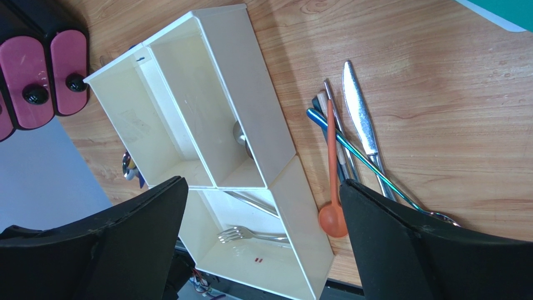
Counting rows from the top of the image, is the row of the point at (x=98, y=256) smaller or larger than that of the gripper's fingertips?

Larger.

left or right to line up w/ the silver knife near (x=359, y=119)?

Right.

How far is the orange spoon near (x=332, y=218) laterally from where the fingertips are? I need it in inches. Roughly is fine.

3 inches to the right.

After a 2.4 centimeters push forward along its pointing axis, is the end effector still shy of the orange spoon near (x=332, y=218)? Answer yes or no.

Yes.

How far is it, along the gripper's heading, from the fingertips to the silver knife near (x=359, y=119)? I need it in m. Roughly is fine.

Roughly 0.10 meters.

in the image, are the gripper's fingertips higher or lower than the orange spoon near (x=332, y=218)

Higher.

